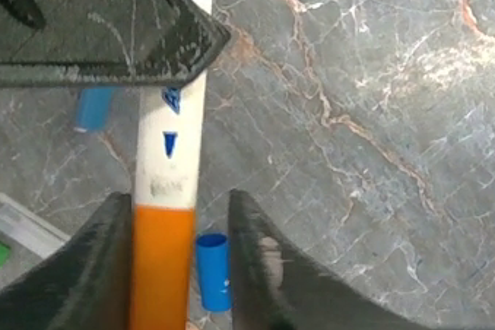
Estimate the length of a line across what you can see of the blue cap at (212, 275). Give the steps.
Actual size: about 3.4 cm
Opposite edges: (211, 234), (214, 311)
Size in the image = sqrt((214 - 211)^2 + (311 - 234)^2) = 77 px
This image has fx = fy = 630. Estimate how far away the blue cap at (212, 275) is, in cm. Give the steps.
Depth = focal length * actual size / size in the image = 630 * 3.4 / 77 = 27.8 cm
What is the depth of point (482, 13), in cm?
24.5
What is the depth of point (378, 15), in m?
0.25
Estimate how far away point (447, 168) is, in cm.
26.1
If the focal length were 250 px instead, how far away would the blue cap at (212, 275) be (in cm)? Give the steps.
Depth = focal length * actual size / size in the image = 250 * 3.4 / 77 = 11.0 cm
